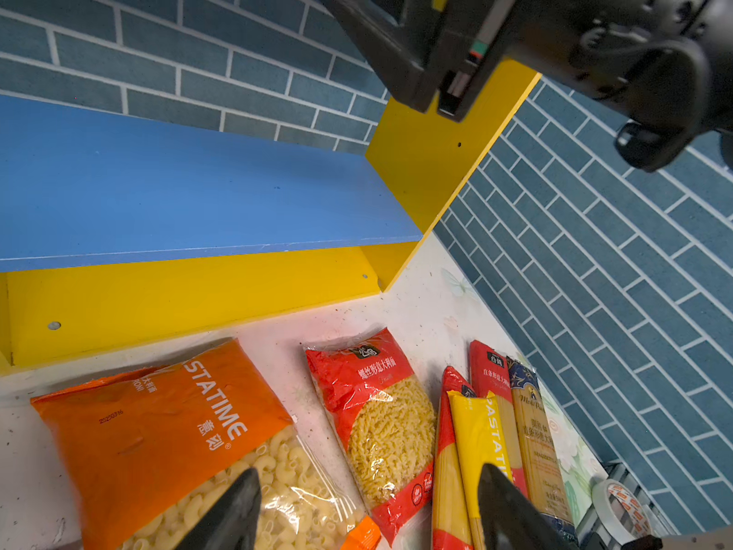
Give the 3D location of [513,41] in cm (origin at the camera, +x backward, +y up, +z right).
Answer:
(-12.0, 7.9, 5.4)

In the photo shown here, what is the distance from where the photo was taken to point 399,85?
133 millimetres

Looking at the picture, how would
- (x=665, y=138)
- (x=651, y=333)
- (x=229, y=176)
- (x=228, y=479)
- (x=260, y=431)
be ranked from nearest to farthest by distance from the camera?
(x=665, y=138)
(x=228, y=479)
(x=260, y=431)
(x=229, y=176)
(x=651, y=333)

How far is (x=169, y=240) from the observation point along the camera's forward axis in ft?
0.950

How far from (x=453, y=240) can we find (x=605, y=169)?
36.7cm

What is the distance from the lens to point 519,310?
75.0cm

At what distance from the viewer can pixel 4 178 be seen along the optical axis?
10.17 inches

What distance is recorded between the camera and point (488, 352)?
1.918ft

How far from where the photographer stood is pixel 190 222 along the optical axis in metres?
0.314

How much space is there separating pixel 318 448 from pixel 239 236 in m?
0.252

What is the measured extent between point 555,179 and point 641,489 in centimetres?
60.7

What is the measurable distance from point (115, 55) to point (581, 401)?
38.05 inches

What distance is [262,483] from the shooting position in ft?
0.842

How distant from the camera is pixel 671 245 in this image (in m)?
0.536

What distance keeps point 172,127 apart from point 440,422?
50.2 centimetres

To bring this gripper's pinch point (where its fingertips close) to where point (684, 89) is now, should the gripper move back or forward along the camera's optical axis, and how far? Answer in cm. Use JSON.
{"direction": "forward", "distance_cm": 2.8}

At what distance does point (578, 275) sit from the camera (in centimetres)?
64.8

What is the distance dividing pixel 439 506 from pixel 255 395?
253mm

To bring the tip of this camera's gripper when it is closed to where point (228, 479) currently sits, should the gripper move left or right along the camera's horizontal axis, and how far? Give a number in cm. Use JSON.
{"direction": "left", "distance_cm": 11.7}

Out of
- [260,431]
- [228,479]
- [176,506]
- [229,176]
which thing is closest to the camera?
[176,506]

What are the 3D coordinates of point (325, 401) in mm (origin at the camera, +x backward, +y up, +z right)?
(-380, -151, -52)

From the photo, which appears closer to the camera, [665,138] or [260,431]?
[665,138]

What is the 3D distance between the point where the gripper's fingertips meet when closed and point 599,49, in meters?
0.158

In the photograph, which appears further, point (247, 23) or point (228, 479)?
point (247, 23)

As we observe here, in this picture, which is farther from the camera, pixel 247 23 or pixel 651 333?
pixel 651 333

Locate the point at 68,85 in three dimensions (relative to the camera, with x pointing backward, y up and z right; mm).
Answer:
(-401, 217, -367)

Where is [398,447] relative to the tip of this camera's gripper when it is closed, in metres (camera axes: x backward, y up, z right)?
(-0.284, -0.145, 0.041)
